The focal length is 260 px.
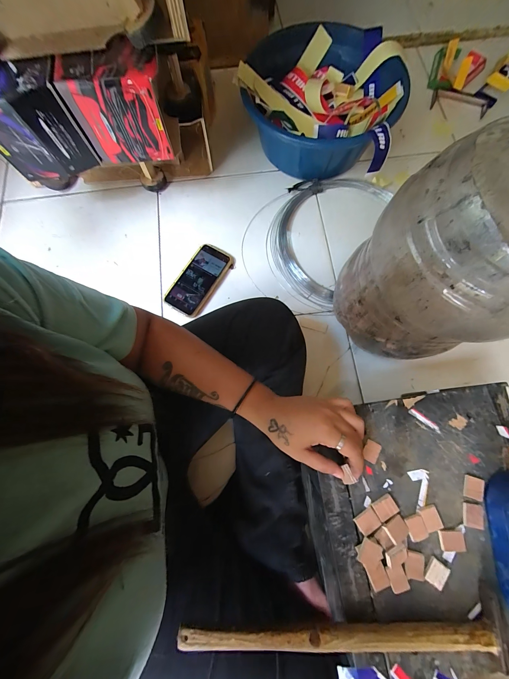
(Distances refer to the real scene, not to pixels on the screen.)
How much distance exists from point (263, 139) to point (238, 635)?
31.98 inches

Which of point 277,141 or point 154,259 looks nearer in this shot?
point 277,141

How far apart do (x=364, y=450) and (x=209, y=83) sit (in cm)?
80.6

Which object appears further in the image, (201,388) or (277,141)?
(277,141)

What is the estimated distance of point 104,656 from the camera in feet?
0.498

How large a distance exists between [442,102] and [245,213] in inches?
25.62

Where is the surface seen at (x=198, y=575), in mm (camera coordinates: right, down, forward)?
(-77, 321, 352)

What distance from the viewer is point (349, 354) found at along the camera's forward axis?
55.6cm

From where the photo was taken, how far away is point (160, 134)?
46.3 cm

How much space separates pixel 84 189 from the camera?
0.647 m

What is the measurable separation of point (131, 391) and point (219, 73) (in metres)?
0.938

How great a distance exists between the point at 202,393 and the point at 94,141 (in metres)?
0.496

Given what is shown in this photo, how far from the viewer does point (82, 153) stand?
0.473 metres

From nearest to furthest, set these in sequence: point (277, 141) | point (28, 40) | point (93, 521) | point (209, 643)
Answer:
point (93, 521), point (209, 643), point (28, 40), point (277, 141)

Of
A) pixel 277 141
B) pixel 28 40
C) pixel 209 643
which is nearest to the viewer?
pixel 209 643

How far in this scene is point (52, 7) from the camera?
0.355m

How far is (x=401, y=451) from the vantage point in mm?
319

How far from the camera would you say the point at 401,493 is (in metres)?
0.307

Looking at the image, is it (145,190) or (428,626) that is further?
(145,190)

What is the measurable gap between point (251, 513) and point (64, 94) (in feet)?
2.334

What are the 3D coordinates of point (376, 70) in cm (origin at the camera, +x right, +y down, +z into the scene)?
(28.3, -62.3, 59.9)

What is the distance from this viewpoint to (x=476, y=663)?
10.38 inches

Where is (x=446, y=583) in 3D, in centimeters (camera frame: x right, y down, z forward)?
(20.9, 26.5, 28.0)
